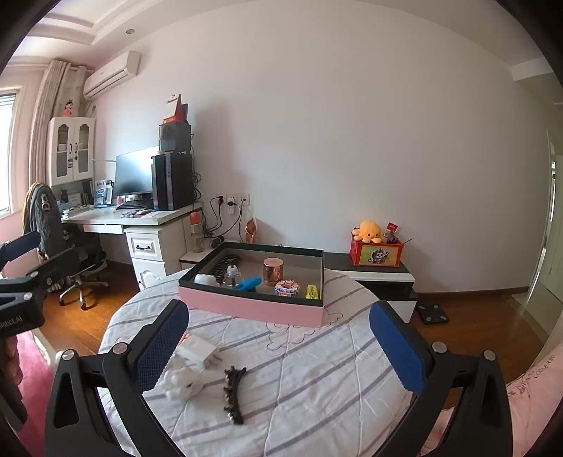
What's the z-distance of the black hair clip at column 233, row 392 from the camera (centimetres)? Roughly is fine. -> Roughly 22 centimetres.
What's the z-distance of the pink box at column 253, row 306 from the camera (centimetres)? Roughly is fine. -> Roughly 37 centimetres.
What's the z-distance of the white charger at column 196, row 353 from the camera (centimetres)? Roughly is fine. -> Roughly 27 centimetres.
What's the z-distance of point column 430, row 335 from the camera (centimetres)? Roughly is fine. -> Roughly 113 centimetres.
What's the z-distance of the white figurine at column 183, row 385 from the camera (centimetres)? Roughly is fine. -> Roughly 20 centimetres.
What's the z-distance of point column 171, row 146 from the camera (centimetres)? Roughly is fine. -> Roughly 119 centimetres.
